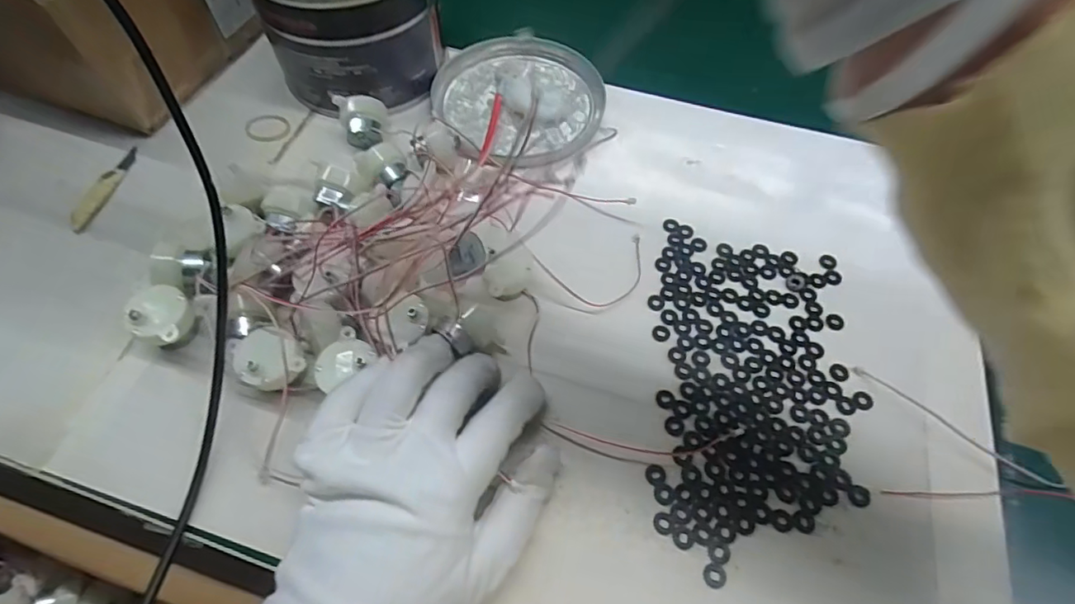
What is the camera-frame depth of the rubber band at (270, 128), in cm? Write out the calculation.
Edges: (245, 131), (290, 125)
Real size parallel to the image plane: about 3.4 cm
Size in pixels = sqrt((290 - 245)^2 + (131 - 125)^2) = 45 px
Focal length: about 530 px
Distance = focal length * real size / size in pixels = 530 * 3.4 / 45 = 40.0 cm
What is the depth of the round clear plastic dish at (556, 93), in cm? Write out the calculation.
Edges: (430, 101), (606, 101)
Real size parallel to the image plane: about 13.7 cm
Size in pixels = 606 - 430 = 176 px
Distance = focal length * real size / size in pixels = 530 * 13.7 / 176 = 41.3 cm
